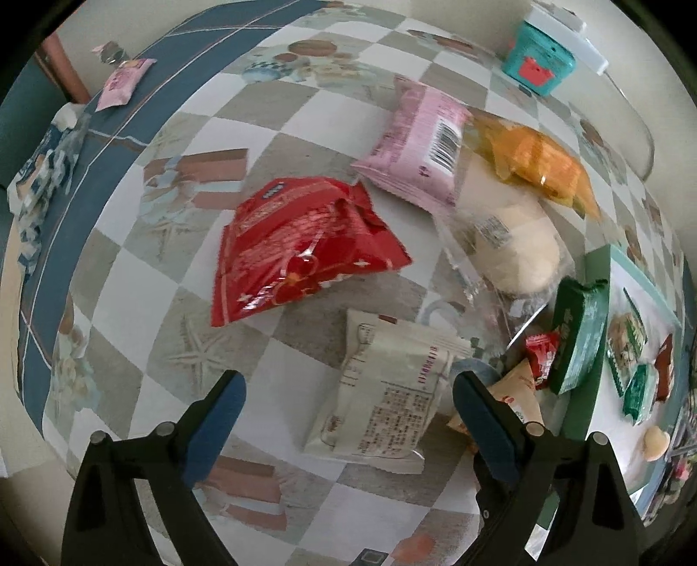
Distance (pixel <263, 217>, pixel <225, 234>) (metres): 0.036
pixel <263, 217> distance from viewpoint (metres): 0.111
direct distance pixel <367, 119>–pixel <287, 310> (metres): 0.147
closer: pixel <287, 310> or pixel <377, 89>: pixel <287, 310>
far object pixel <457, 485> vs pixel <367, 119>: pixel <367, 119>
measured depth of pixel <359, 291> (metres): 0.143
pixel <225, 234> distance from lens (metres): 0.132
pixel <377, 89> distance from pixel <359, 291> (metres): 0.172
